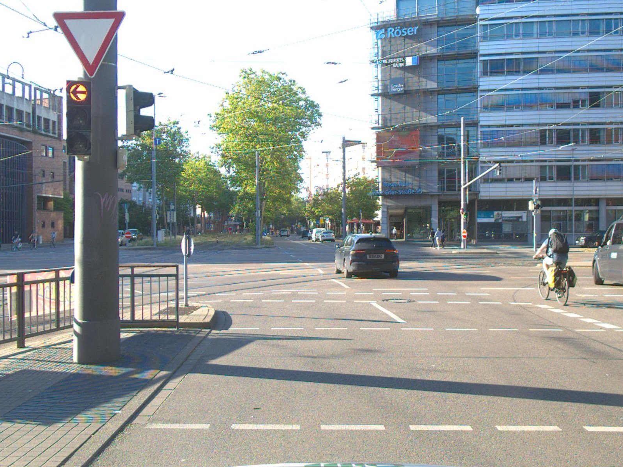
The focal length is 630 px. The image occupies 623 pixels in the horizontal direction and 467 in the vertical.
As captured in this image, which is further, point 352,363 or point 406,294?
point 406,294

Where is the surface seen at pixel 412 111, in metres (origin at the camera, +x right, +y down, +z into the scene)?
(10.29, -11.78, 63.53)

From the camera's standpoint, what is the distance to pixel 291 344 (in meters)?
8.62

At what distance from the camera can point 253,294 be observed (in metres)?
15.5

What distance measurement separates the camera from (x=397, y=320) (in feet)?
36.1

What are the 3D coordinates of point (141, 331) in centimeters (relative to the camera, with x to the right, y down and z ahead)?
(-262, 144, 975)

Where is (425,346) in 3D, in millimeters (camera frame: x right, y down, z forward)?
(1556, 1468, 8575)

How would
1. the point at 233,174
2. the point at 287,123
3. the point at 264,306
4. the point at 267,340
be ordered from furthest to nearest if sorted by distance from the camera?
the point at 233,174 > the point at 287,123 > the point at 264,306 > the point at 267,340

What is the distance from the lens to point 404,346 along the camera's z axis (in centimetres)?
850

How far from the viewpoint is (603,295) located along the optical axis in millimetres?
15360

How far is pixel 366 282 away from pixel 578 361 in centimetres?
1142

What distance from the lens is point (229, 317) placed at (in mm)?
11425

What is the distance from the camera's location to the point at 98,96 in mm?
7309

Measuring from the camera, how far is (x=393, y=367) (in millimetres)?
7253

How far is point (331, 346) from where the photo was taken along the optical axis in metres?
8.44

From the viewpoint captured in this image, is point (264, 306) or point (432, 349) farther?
point (264, 306)

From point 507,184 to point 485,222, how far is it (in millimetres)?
4567

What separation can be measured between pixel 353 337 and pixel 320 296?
5.93 m

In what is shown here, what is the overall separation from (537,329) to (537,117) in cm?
5358

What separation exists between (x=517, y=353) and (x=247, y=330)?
407 centimetres

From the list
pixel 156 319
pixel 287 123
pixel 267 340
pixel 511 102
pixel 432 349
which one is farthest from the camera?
pixel 287 123

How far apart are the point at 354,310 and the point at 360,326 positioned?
7.10 ft

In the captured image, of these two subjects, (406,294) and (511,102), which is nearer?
(406,294)
